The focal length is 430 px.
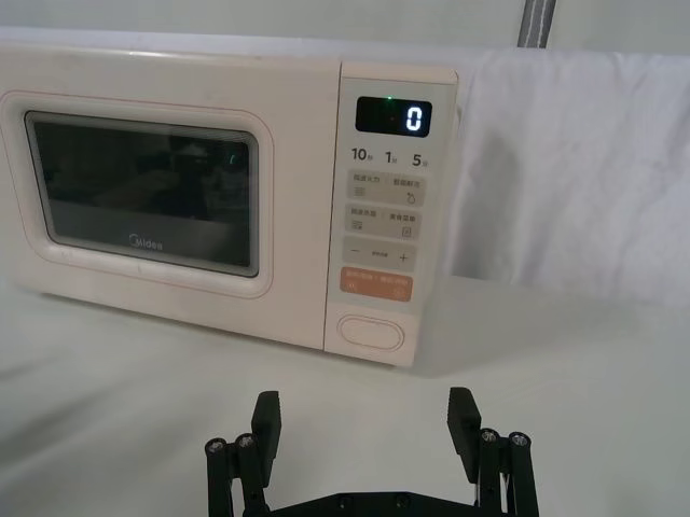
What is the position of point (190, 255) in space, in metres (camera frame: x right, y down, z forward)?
(-0.140, -0.005, 0.386)

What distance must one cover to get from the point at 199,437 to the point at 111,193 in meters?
0.230

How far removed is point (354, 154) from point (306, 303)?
0.134 metres

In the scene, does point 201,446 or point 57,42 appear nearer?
point 201,446

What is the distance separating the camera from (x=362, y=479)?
279 mm

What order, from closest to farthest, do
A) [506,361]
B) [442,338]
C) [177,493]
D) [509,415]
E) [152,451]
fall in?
[177,493], [152,451], [509,415], [506,361], [442,338]

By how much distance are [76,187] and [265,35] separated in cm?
56.5

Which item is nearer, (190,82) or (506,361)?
(190,82)

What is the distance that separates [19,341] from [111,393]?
0.126m

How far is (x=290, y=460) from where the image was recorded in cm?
28.9

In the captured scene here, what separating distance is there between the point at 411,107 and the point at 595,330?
36.0 cm

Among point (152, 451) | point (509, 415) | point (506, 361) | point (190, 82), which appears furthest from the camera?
point (506, 361)

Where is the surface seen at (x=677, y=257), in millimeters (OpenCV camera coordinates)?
(475, -5, 599)

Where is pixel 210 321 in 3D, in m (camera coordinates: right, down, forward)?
(-0.126, 0.057, 0.403)

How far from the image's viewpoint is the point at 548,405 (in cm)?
35.9

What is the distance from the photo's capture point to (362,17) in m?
0.754

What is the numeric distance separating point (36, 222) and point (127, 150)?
5.46 inches

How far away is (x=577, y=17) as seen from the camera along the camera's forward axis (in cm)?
65.7

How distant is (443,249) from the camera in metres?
0.683

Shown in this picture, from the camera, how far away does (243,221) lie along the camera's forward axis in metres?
0.359

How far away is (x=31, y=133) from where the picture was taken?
36.7 centimetres

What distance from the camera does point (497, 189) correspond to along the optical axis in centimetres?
62.8

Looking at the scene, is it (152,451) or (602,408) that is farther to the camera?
(602,408)
